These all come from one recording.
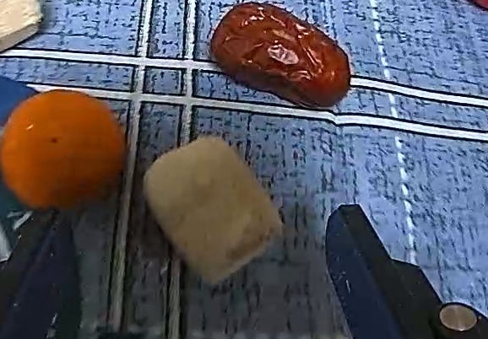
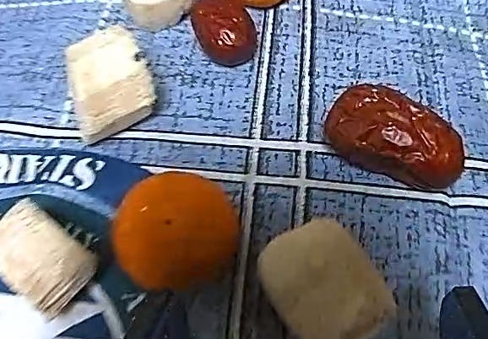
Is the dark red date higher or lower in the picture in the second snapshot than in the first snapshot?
lower

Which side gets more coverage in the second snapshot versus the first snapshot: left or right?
left

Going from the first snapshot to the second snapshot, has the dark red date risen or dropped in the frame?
dropped

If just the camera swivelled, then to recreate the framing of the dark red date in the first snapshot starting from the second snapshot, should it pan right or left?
right

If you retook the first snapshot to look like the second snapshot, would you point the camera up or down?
up

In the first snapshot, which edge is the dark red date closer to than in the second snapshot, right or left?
left

